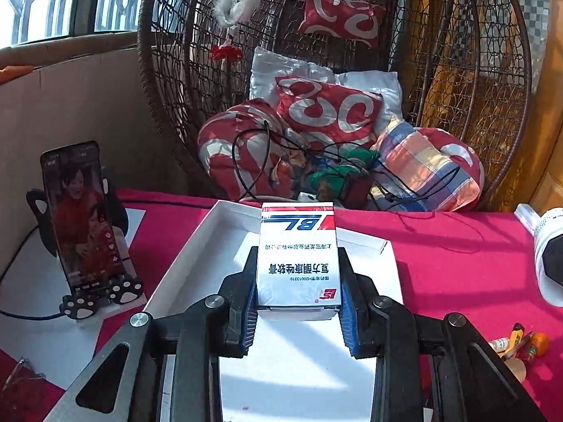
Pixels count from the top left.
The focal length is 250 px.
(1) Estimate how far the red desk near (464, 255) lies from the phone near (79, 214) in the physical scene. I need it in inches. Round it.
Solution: 23in or so.
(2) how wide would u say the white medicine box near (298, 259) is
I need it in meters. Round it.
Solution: Best guess: 0.03m.
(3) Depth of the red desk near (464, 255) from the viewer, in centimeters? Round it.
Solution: I'd say 39cm.
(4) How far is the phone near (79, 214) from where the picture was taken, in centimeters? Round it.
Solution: The camera is 18cm from the phone near (79, 214).
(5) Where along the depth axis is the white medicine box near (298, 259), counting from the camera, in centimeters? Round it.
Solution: 10cm or so.
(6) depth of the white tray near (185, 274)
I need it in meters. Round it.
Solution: Estimated at 0.26m.
